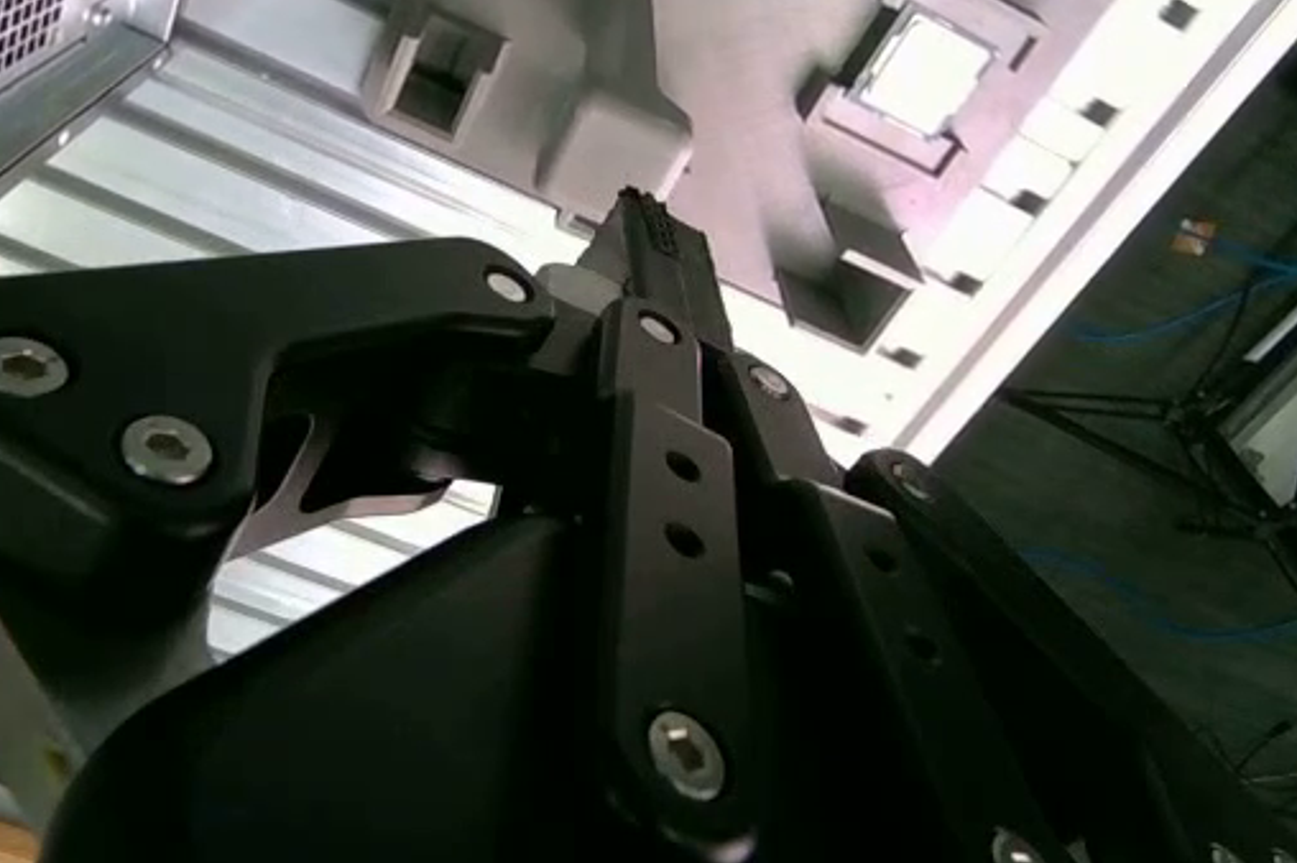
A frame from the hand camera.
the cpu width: 3.5 centimeters
